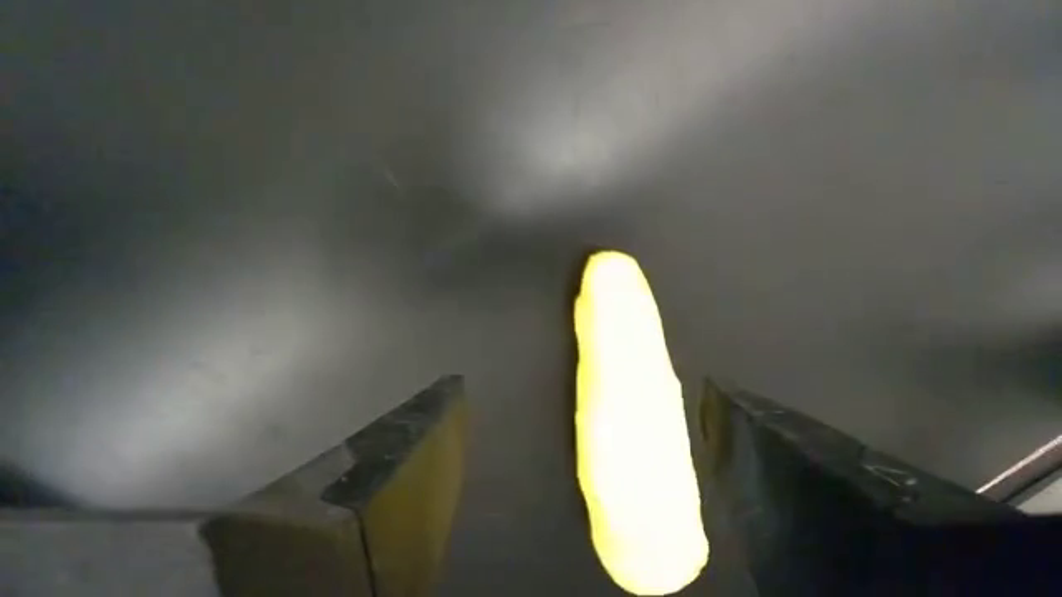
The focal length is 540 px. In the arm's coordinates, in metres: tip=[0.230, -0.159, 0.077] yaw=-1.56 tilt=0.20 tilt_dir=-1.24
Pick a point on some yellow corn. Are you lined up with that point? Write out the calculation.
Yellow corn: at (634, 435)
Going straight down, the gripper lands at: (519, 291)
Offset right in the picture: about 0.033 m
Offset up in the picture: about -0.042 m
Picture right, in the arm's axes = (cos(yaw), sin(yaw)) = (cos(-1.56), sin(-1.56)) = (0.011, -1.000)
Picture up, in the arm's axes = (-sin(yaw), cos(yaw)) = (1.000, 0.011)
Move = offset right * picture right + offset up * picture up = 0.033 * (0.011, -1.000) + (-0.042) * (1.000, 0.011) = (-0.042, -0.033) m
Goal = tip + move = (0.230, -0.159) + (-0.042, -0.033) = (0.188, -0.192) m
Length of the move = sqrt((-0.042)^2 + (-0.033)^2) = 0.053 m
Lined up (within 0.02 m)? 0.053 >= 0.02, so no
